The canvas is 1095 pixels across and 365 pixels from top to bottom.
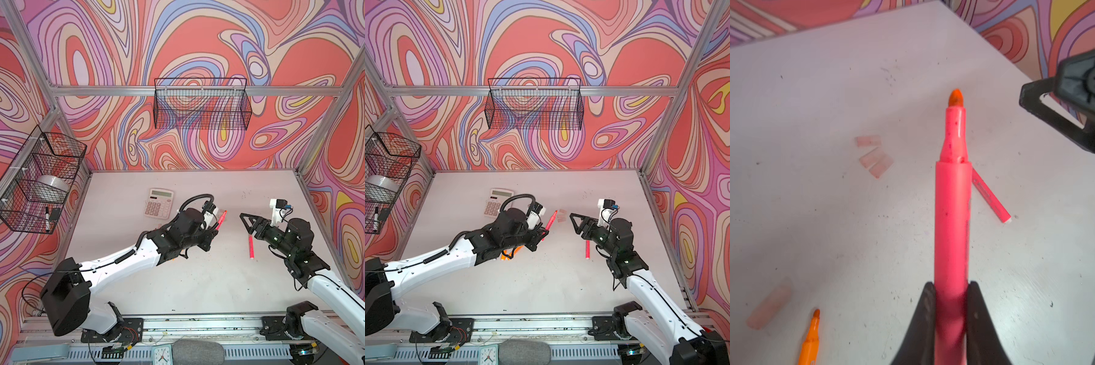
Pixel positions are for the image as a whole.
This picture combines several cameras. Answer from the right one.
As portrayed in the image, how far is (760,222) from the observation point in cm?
28.4

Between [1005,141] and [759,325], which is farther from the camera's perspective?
[1005,141]

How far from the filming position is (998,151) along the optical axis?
14.26 inches

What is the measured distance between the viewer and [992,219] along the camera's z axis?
305 millimetres

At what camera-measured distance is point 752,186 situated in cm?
30.2

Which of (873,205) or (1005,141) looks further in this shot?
(1005,141)

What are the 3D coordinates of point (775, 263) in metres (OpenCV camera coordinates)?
(-0.151, 0.086, 0.266)

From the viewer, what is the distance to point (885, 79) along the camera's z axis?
41.1 cm

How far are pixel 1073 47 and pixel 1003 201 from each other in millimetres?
398

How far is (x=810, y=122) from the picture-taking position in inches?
13.84

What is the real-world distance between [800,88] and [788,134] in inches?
3.58

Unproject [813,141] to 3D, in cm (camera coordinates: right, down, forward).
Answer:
(-14.4, -5.8, 33.8)

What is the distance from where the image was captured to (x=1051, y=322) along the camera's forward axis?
0.250 meters

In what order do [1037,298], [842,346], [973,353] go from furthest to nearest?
[1037,298] → [842,346] → [973,353]

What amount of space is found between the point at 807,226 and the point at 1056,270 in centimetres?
35.4

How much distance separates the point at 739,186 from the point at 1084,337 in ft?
1.607

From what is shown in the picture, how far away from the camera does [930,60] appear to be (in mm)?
451

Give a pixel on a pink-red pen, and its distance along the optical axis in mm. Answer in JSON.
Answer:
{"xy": [953, 205], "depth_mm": 76}
